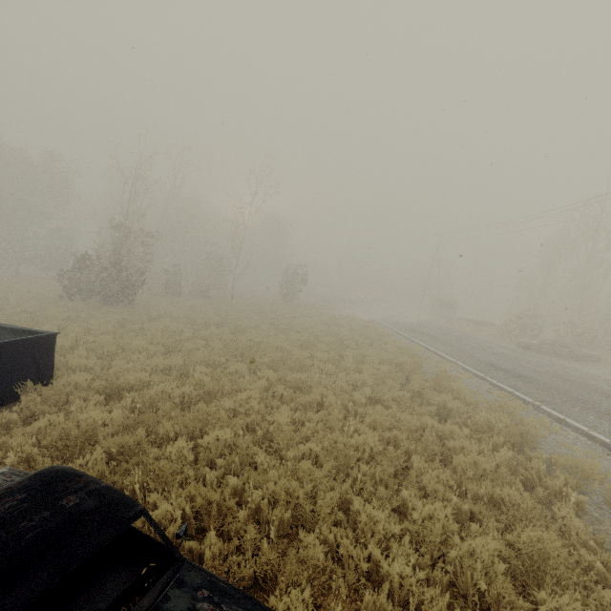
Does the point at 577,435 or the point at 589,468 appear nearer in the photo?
the point at 589,468

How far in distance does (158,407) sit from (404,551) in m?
5.89

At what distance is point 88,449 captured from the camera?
5.27m

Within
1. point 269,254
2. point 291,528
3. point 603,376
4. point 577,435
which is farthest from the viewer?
point 269,254

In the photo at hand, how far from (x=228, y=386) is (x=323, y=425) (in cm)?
290

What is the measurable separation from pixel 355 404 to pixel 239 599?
6.53 metres

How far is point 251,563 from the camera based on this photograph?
3.46 meters

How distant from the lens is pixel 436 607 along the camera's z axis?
3.07 metres

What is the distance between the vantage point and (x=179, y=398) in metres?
7.59

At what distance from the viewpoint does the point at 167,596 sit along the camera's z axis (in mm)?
2500

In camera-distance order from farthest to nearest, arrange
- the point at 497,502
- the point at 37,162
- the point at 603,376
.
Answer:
the point at 37,162, the point at 603,376, the point at 497,502

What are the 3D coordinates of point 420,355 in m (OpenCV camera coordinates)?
(6.03, 2.63, 16.02)

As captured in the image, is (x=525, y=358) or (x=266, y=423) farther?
(x=525, y=358)

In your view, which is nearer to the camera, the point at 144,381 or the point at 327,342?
the point at 144,381

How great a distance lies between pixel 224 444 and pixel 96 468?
217 cm

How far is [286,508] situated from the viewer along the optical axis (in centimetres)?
449

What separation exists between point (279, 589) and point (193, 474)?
2.27 metres

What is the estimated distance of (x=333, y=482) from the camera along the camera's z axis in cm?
507

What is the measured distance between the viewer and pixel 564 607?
322cm

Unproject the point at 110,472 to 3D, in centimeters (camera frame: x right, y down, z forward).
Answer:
(-321, 274, 502)
